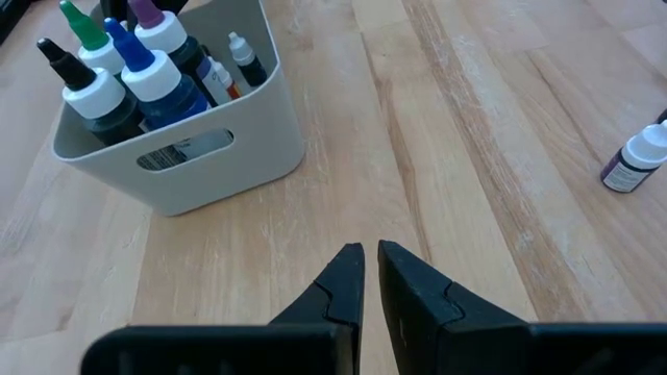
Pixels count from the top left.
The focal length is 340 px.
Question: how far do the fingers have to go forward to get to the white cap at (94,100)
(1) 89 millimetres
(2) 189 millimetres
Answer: (1)

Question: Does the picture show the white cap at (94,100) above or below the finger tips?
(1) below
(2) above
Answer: (2)

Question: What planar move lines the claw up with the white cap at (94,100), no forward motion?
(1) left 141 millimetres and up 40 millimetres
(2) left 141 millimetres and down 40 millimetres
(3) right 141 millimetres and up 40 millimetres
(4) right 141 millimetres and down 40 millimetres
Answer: (1)

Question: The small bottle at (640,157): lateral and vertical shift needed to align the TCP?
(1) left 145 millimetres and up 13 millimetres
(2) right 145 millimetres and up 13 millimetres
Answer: (2)

